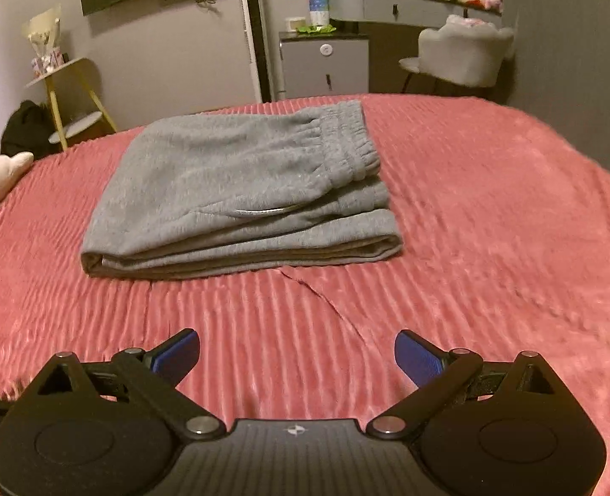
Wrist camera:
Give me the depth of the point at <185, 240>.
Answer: I'd say 27.7 cm.
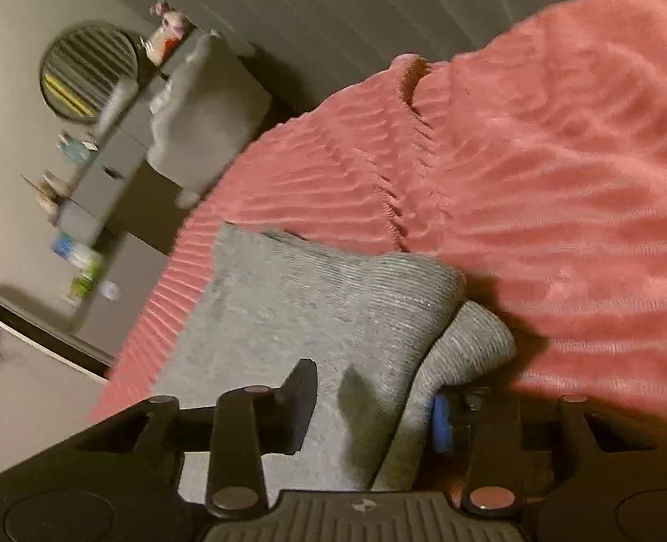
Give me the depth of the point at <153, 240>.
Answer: I'd say 145.5 cm.
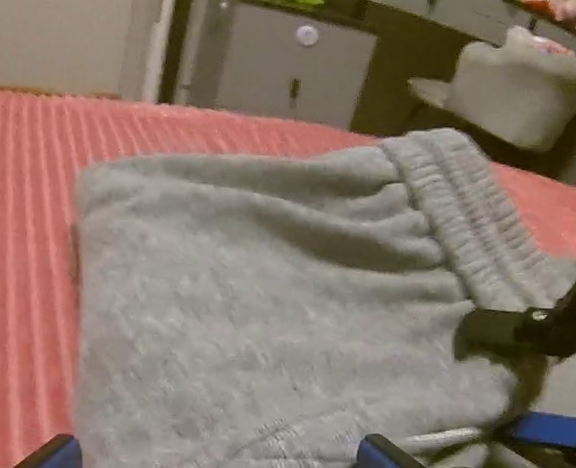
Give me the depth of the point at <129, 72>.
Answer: I'd say 180.2 cm.
